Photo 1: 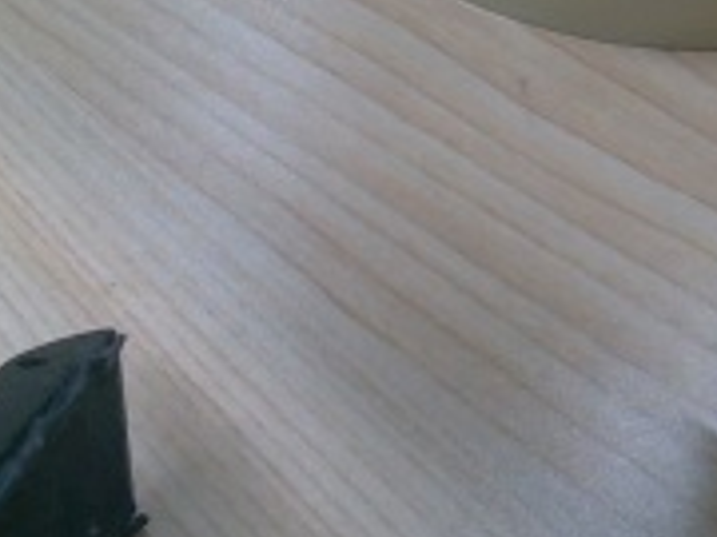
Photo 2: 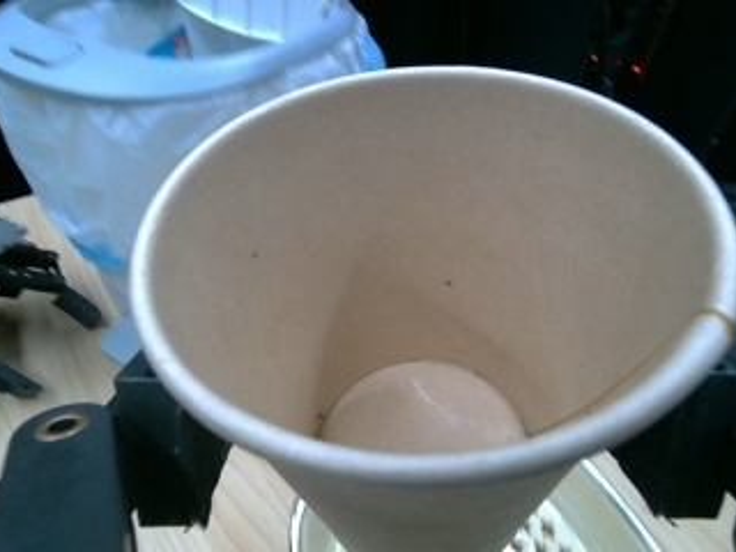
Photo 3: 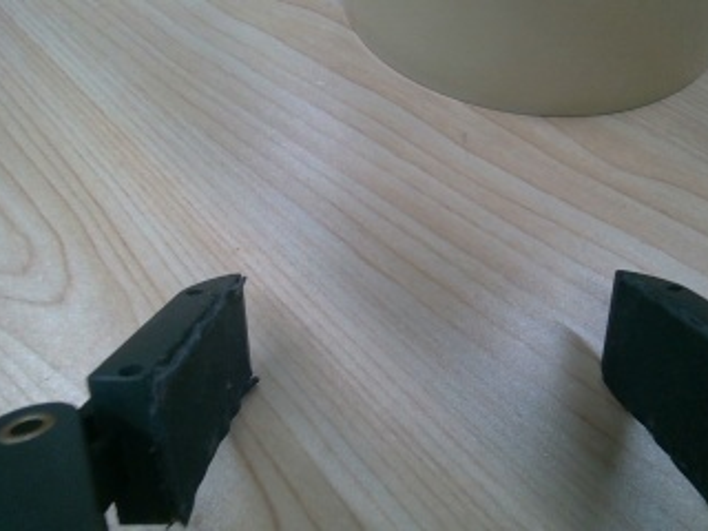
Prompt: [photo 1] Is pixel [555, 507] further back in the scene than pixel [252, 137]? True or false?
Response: false

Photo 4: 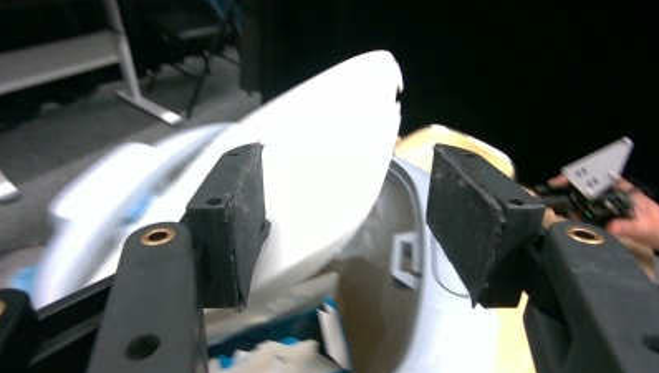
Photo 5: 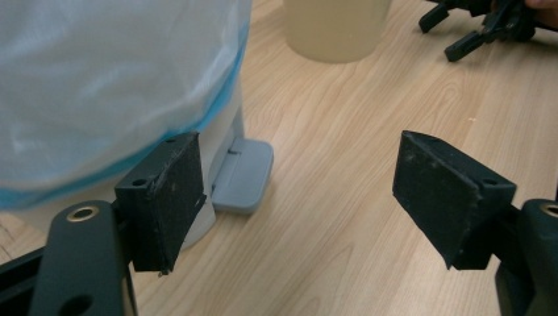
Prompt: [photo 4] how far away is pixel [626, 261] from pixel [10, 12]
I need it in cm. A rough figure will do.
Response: The straight-line distance between pixel [10, 12] and pixel [626, 261] is 212 cm.

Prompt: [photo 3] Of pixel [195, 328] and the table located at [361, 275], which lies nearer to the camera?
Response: Of the two, pixel [195, 328] and the table located at [361, 275], the one nearest the camera is pixel [195, 328].

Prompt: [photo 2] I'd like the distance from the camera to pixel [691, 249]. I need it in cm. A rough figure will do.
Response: From the lens, pixel [691, 249] is about 6 cm away.

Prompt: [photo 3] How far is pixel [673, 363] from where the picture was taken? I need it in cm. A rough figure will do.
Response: Relative to the camera, pixel [673, 363] sits at a depth of 7 cm.

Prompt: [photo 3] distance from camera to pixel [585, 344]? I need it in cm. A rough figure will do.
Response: The distance between the lens and pixel [585, 344] is 10 cm.

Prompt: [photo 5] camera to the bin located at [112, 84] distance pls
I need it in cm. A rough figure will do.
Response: The depth of the bin located at [112, 84] is 9 cm.

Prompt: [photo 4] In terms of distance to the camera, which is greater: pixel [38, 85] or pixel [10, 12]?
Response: Ranking pixel [38, 85] and pixel [10, 12] by depth, the farther comes out as pixel [38, 85].

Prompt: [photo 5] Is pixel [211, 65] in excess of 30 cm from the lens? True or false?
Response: false

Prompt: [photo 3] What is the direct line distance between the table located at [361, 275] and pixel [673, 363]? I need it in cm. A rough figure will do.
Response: The segment joining the table located at [361, 275] and pixel [673, 363] has a length of 7 cm.

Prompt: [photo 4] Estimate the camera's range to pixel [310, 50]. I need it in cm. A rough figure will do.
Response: Looking through the camera, pixel [310, 50] is about 156 cm away.

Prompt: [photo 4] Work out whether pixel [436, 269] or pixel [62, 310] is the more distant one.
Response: Between pixel [436, 269] and pixel [62, 310], the greater distance from the camera belongs to pixel [436, 269].

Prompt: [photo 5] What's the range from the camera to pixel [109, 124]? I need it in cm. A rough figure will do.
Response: Looking through the camera, pixel [109, 124] is about 10 cm away.

